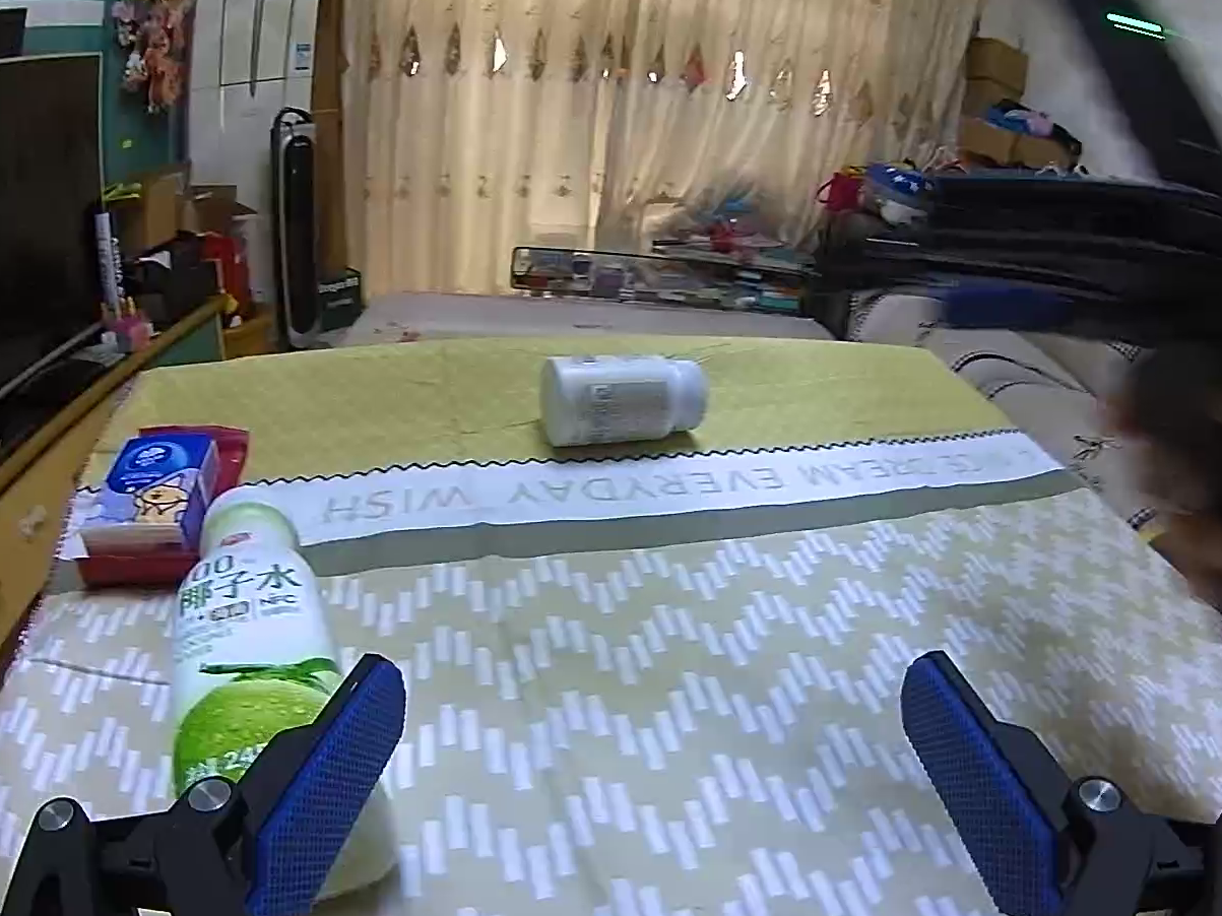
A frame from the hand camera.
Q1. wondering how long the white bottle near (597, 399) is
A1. 8.5 cm

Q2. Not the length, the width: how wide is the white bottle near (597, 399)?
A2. 4.3 cm

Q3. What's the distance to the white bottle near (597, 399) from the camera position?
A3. 30.4 cm

